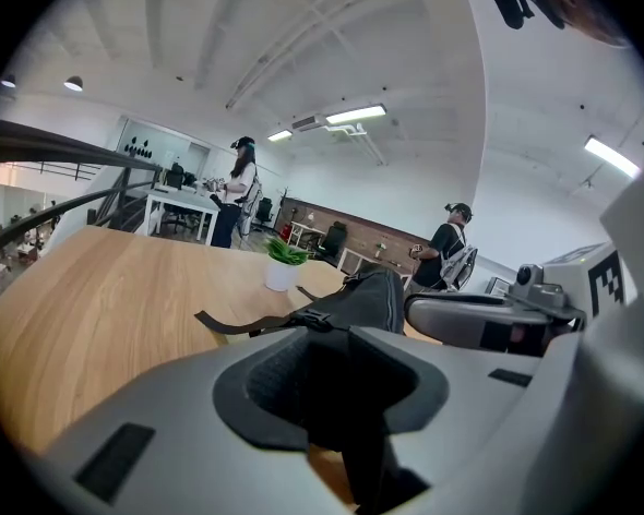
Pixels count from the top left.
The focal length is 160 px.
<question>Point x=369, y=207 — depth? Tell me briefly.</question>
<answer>It's about 347 cm away.</answer>
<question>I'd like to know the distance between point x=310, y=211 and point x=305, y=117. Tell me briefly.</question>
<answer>About 254 cm.</answer>
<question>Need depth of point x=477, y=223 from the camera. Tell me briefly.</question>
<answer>Maybe 199 cm.</answer>
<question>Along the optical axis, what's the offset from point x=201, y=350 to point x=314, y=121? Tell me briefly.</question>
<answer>Point x=314, y=121 sits 238 cm further back.</answer>
